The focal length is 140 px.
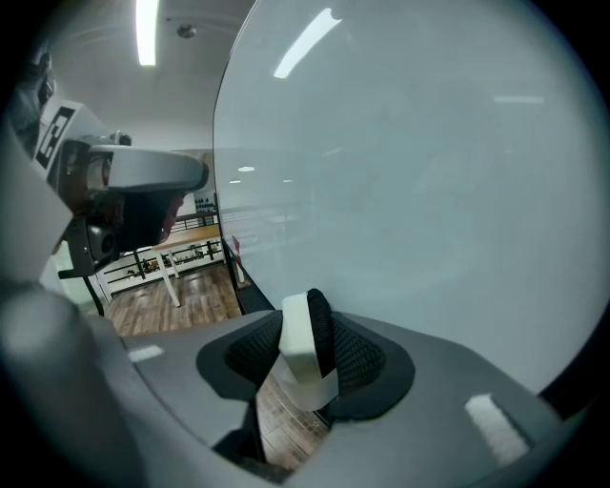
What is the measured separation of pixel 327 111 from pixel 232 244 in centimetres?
60.1

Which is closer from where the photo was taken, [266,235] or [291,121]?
[291,121]

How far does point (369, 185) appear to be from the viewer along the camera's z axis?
0.081 meters

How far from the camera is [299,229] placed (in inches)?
6.10

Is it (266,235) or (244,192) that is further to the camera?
(244,192)

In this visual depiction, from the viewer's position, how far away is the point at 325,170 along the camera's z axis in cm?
10.6

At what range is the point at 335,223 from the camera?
11.2 cm

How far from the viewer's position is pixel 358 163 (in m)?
0.082

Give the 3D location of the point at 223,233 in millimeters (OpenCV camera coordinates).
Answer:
(-479, -46, 772)

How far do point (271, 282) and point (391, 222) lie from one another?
0.798 ft

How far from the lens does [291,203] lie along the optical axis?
15.8 cm

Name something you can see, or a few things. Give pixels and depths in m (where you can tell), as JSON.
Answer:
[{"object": "slim eraser", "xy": [297, 348], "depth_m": 0.080}, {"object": "light wooden table", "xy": [187, 239]}]

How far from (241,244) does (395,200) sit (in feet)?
1.400

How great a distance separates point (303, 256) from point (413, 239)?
4.40 inches

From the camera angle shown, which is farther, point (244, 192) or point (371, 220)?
point (244, 192)

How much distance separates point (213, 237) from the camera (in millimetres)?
1500

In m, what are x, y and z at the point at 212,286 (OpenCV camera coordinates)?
(-1.256, 0.596, 1.691)

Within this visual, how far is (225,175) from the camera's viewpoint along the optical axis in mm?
464
